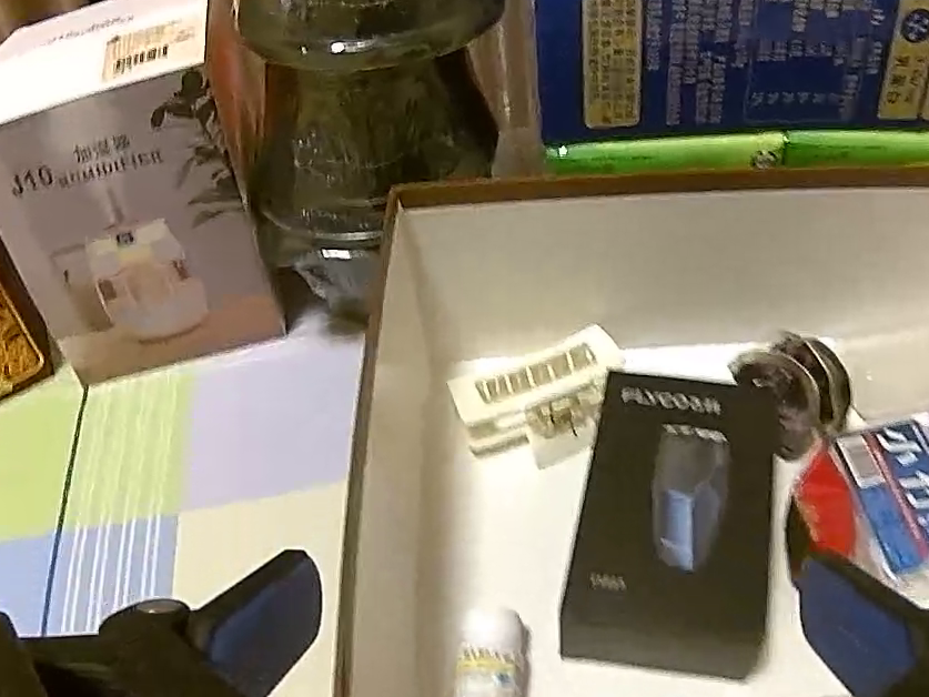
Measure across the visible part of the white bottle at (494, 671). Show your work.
Real size ≈ 2.7 cm
Endpoints: (454, 669), (525, 674)
Size in pixels = √((525 − 454)² + (674 − 669)²) = 71 px
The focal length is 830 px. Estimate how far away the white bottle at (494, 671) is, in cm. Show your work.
Distance = focal length × real size / size in pixels = 830 × 2.7 / 71 = 31.6 cm
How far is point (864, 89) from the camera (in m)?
0.40
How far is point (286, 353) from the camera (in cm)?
44.8
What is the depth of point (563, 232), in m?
0.38
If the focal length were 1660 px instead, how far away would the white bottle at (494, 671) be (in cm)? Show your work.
Distance = focal length × real size / size in pixels = 1660 × 2.7 / 71 = 63.1 cm
